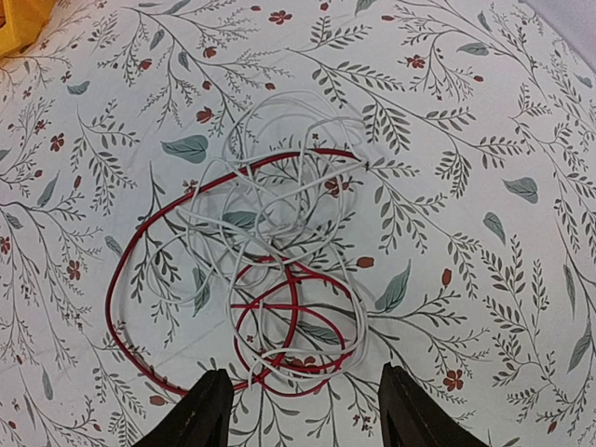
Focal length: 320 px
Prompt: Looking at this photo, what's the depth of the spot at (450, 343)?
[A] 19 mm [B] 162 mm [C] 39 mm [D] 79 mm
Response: [B] 162 mm

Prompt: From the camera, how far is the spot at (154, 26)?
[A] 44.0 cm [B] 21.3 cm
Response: [B] 21.3 cm

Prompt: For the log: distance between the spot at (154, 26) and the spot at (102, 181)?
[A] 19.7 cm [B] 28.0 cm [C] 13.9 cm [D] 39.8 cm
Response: [C] 13.9 cm

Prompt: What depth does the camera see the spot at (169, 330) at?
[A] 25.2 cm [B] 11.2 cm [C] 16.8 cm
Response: [C] 16.8 cm

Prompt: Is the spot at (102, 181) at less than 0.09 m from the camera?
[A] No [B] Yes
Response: [A] No

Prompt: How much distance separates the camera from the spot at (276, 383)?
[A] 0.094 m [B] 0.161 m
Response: [B] 0.161 m

